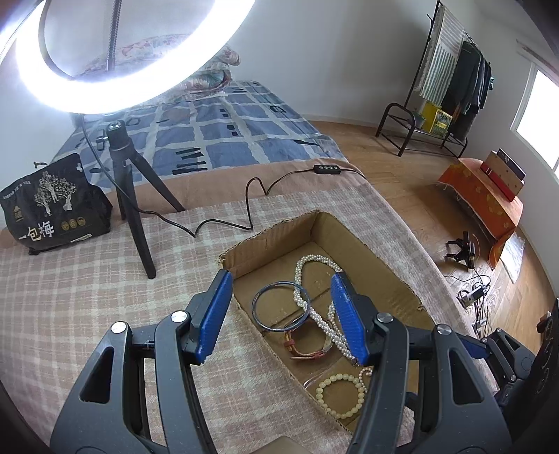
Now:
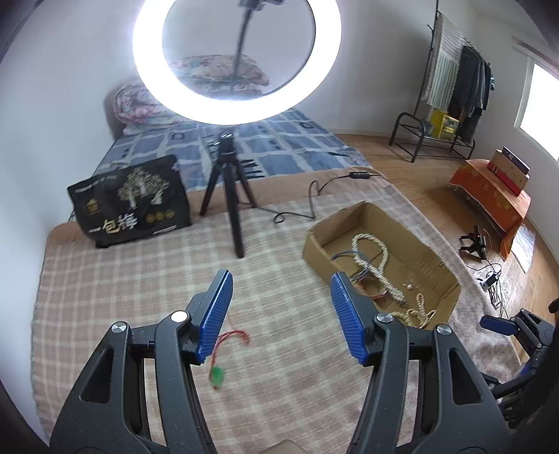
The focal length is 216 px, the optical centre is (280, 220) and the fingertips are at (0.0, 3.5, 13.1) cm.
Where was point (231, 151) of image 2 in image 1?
[122, 146]
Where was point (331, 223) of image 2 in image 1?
[264, 242]
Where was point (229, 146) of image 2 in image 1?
[120, 140]
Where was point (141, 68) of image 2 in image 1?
out of view
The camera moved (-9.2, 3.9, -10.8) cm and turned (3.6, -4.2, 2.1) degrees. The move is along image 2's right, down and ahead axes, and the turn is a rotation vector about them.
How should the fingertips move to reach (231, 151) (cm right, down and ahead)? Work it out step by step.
In image 1: (122, 146)
Lens distortion: too large to triangulate
Depth by eye ≈ 30.8 cm
Right of the camera ≈ -7.4 cm
Down from the camera ≈ -10.5 cm
From the fingertips = (right, down, depth) - fingertips = (-7.4, -10.5, 30.8) - (0.0, 3.5, 13.1) = (-7.4, -14.0, 17.7) cm
Would the fingertips close on that exact spot? no
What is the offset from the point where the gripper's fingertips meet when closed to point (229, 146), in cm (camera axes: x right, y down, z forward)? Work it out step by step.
In image 1: (120, 140)
Lens distortion: too large to triangulate
Depth by eye ≈ 30.2 cm
Right of the camera ≈ -7.6 cm
Down from the camera ≈ -11.0 cm
From the fingertips = (right, down, depth) - fingertips = (-7.6, -11.0, 30.2) - (0.0, 3.5, 13.1) = (-7.6, -14.5, 17.1) cm
Would the fingertips close on that exact spot? no
